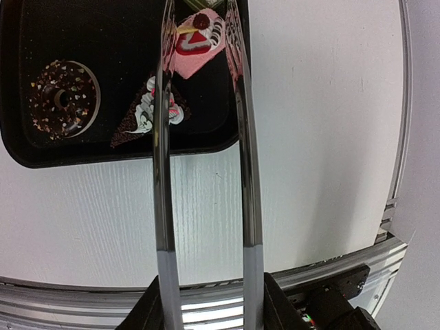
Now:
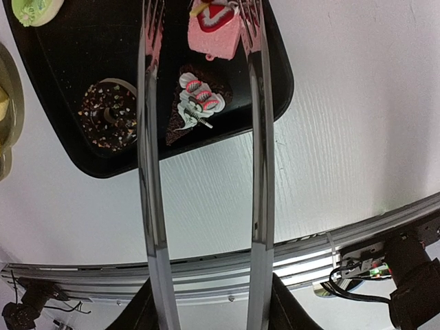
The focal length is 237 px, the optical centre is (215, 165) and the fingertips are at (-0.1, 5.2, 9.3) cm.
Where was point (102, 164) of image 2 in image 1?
[31, 152]
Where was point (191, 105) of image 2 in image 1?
[150, 109]
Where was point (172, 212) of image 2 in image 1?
[90, 228]
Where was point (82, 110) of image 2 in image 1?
[36, 82]
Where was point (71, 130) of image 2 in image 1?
[12, 101]
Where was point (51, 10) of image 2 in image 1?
out of view
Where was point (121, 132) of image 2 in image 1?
[67, 118]
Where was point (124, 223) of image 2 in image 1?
[34, 229]
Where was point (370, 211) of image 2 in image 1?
[293, 262]
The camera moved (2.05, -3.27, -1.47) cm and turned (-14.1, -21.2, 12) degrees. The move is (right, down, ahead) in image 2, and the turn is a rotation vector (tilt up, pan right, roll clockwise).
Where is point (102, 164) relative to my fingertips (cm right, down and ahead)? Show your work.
Same point in image 1: (31, 152)
Lens distortion: too large to triangulate
Estimated depth ≈ 24.6 cm
Right of the camera ≈ -12.7 cm
Down from the camera ≈ -0.1 cm
Offset = (right, down, depth) - fingertips = (-12.7, -0.1, 24.6) - (-0.1, 5.2, 9.3) = (-12.6, -5.3, 15.3) cm
Between the fingers? no
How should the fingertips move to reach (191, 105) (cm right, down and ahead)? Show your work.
Same point in image 1: (150, 109)
Lens distortion: small
Corrected for the turn = (150, 109) rotated by (14.1, 21.2, -12) degrees = (220, 53)
Shift in y = 53 - 105 = -52 px
Pixels from centre = 53 - 165 = -112 px
Depth = (focal length · move down - pixels from centre · move ahead) / shift = (237 · (-3.27) - (-112) · (-1.47)) / (-52) = (-774.99 - 164.64) / (-52) = -939.63 / (-52) = 18.1 cm
Right of the camera = (x - centre x) · depth / focal length = (191 - 215) · 18.1 / 237 = -1.8 cm
Down from the camera = (y - centre y) · depth / focal length = (105 - 165) · 18.1 / 237 = -4.6 cm
Offset = (right, down, depth) - fingertips = (-1.8, -4.6, 18.1) - (-0.1, 5.2, 9.3) = (-1.7, -9.8, 8.8) cm
Between the fingers? no
